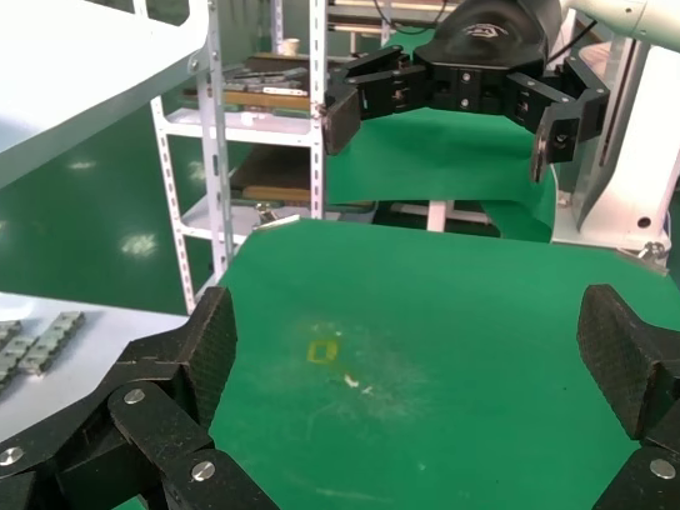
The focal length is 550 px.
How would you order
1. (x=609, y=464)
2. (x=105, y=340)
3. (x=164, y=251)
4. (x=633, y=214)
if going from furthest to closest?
(x=164, y=251), (x=633, y=214), (x=105, y=340), (x=609, y=464)

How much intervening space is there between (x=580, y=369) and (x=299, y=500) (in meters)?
0.336

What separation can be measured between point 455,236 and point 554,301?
190mm

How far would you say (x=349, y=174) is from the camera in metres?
1.433

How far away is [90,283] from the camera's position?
7.134ft

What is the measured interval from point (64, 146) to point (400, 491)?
0.373 meters

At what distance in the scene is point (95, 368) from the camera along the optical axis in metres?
0.733

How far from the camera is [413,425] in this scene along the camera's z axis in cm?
51.0

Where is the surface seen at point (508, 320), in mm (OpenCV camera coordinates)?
(204, 80, 648)

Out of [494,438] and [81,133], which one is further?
[494,438]

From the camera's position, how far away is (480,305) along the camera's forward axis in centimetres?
67.3

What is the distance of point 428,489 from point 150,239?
2215 millimetres

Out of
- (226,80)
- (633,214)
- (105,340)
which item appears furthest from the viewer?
(633,214)

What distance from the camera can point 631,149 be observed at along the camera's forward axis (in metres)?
1.857

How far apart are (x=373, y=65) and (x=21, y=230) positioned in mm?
2605

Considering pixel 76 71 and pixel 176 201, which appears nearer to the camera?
pixel 76 71

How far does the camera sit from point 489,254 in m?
0.778

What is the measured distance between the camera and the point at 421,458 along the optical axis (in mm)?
479

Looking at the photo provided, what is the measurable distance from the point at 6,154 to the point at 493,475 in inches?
17.29

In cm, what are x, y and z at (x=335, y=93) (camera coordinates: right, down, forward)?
(-0.2, -8.7, 29.4)

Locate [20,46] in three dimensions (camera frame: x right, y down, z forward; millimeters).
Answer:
(-304, -198, 535)

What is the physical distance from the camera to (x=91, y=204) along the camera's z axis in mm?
2704

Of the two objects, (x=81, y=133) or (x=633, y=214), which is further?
(x=633, y=214)
